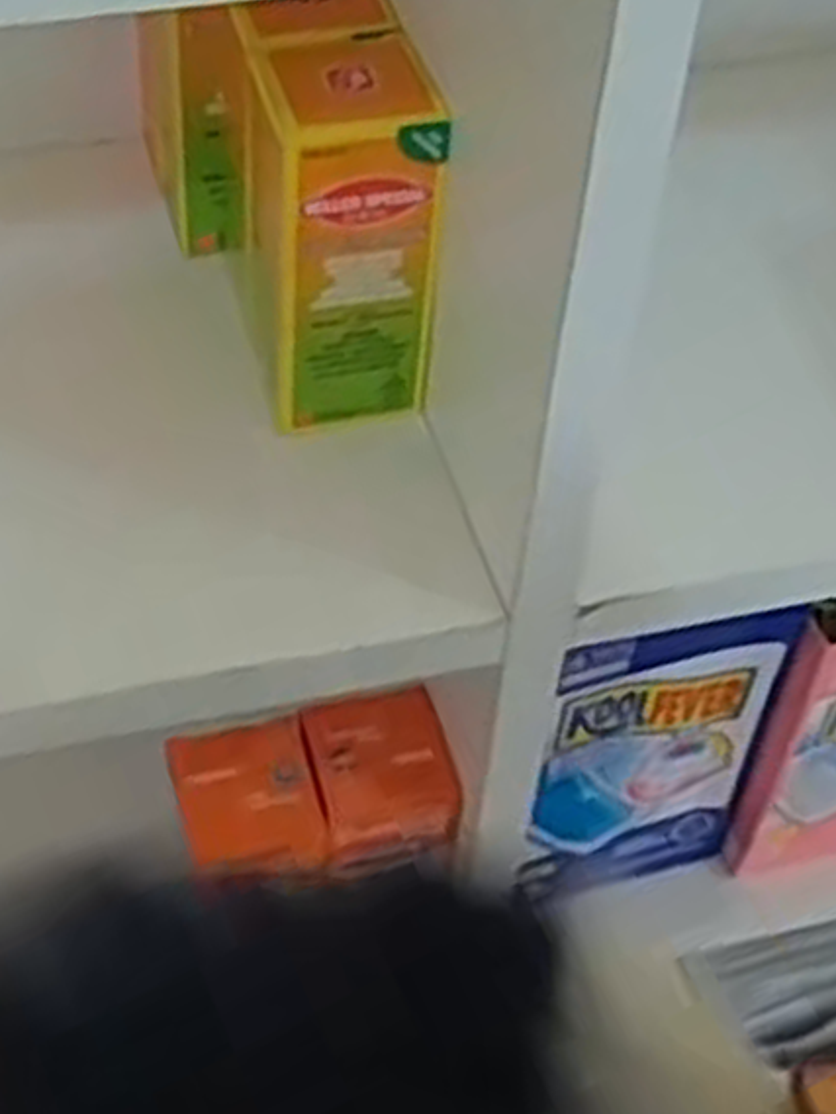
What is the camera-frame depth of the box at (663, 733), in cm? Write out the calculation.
Edges: (519, 883), (809, 610)
Physical span across the view ~ 14.1 cm
Span in the image = sqrt((809 - 519)**2 + (883 - 610)**2) = 398 px
Focal length ~ 1540 px
Depth = focal length * physical span / span in the image = 1540 * 14.1 / 398 = 54.6 cm
